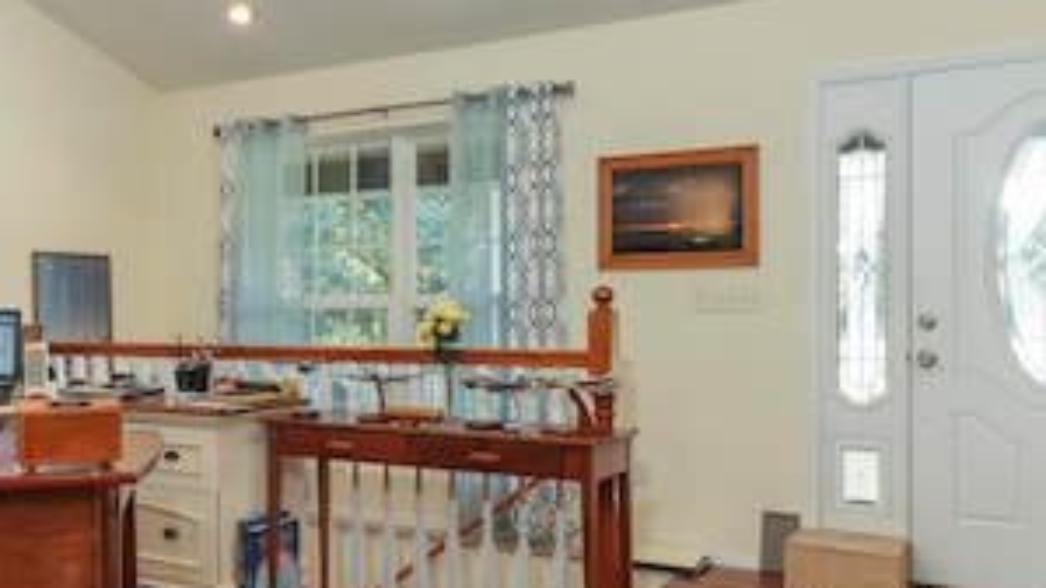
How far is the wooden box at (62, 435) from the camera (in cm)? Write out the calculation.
Endpoints: (15, 435), (124, 432)
True size ≈ 24.8 cm
Apparent size = √((124 − 15)² + (435 − 432)²) = 109 px
Focal length ≈ 1070 px
Distance = focal length × true size ÷ apparent size = 1070 × 24.8 ÷ 109 = 243.4 cm
